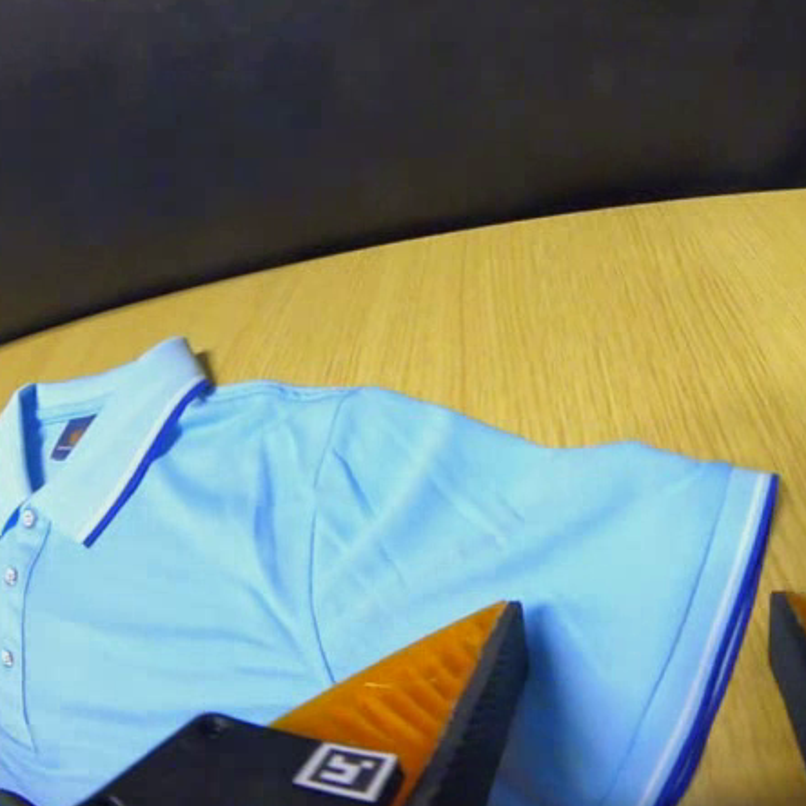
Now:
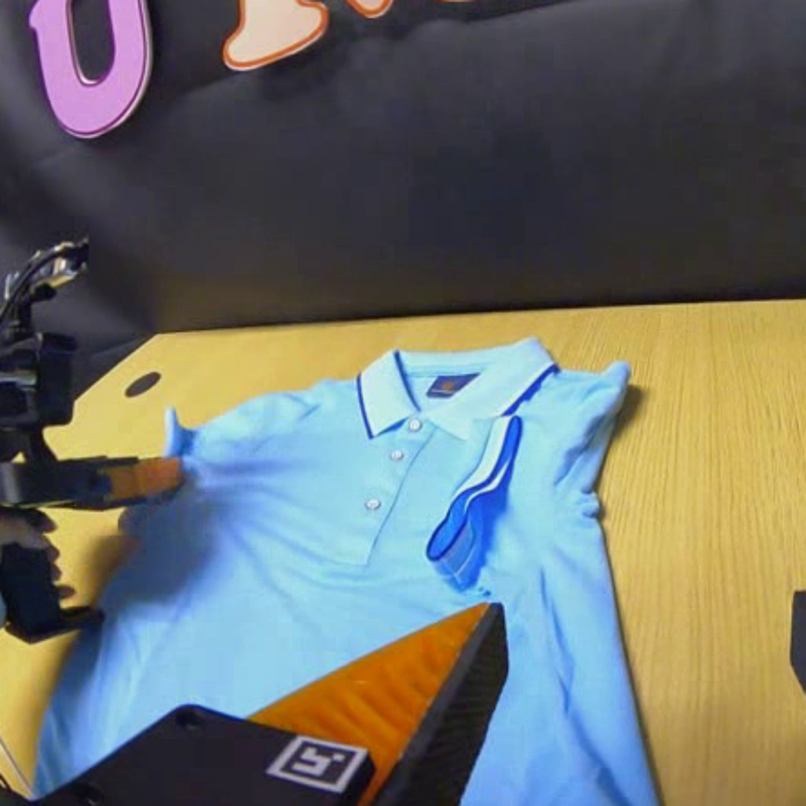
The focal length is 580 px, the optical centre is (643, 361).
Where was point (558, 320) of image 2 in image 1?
[233, 296]
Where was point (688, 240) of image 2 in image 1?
[408, 137]
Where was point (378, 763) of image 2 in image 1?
on the gripper
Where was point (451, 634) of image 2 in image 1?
on the gripper
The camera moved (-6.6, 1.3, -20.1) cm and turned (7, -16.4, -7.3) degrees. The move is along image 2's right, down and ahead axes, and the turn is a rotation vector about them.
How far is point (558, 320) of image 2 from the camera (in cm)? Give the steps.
In image 1: (233, 296)
Lens distortion: too large to triangulate
Depth by eye: about 53.7 cm
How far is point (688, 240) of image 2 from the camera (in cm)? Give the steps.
In image 1: (408, 137)
Lens distortion: too large to triangulate
Depth by eye: about 50.7 cm
